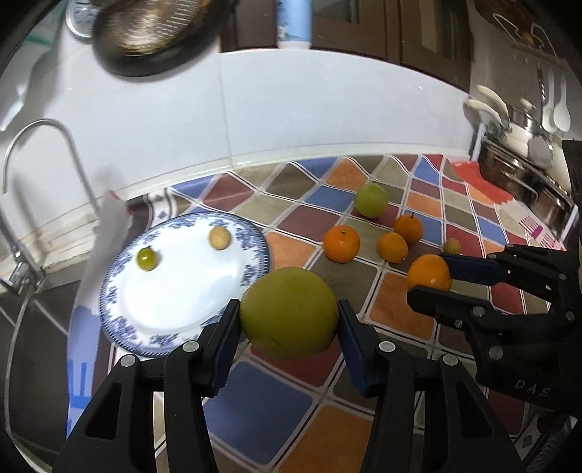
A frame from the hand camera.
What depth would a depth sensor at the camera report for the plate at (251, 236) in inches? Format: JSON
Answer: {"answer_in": 10.5}
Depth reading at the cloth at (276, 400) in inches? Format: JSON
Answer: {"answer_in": 5.5}
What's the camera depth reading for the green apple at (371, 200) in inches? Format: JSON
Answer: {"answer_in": 11.2}
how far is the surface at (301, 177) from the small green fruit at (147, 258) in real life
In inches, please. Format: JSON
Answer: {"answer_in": 11.0}
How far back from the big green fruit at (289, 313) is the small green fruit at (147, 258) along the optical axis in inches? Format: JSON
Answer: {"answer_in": 5.3}
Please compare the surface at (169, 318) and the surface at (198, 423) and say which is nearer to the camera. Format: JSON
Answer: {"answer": "surface at (198, 423)"}
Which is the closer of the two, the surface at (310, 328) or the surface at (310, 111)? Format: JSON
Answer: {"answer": "surface at (310, 328)"}
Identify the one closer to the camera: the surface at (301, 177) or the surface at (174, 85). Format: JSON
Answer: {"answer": "surface at (174, 85)"}
